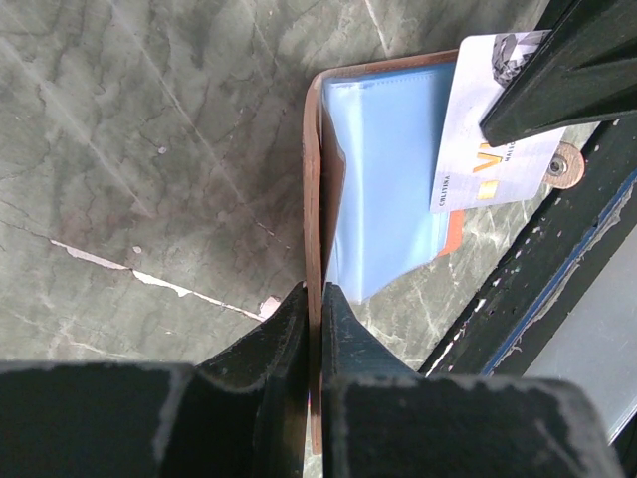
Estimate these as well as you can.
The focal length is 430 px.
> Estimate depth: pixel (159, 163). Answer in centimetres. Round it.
14 centimetres
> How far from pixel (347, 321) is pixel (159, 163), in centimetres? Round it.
8 centimetres
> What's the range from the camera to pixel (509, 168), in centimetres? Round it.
19 centimetres
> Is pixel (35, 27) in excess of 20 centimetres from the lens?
no
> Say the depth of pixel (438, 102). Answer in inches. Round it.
7 inches
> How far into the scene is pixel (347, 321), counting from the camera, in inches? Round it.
4 inches
